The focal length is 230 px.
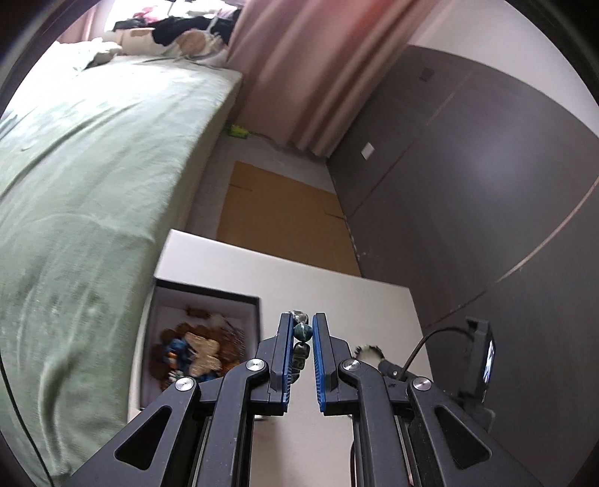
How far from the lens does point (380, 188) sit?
1.030 m

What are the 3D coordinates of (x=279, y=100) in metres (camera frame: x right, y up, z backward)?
(-0.136, 0.964, -1.151)

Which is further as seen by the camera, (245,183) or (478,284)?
(245,183)

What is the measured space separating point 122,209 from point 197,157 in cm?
31.3

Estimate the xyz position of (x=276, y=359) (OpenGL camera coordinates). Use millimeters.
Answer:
(-10, -39, -84)

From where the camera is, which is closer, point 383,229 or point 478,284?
point 478,284

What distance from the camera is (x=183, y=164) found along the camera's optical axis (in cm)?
36.2

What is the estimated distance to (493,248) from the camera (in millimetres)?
508

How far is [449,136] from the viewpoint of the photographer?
2.233 ft

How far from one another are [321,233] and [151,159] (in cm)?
86.2

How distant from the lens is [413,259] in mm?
794

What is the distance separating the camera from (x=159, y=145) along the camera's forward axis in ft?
1.141

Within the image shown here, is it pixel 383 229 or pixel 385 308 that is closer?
pixel 385 308

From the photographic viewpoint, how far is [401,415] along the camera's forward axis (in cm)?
6.0

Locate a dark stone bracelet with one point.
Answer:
[303, 331]

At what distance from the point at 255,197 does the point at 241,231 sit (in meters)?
0.238

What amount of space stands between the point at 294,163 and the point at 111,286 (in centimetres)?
138.7

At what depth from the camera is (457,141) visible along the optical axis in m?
0.646
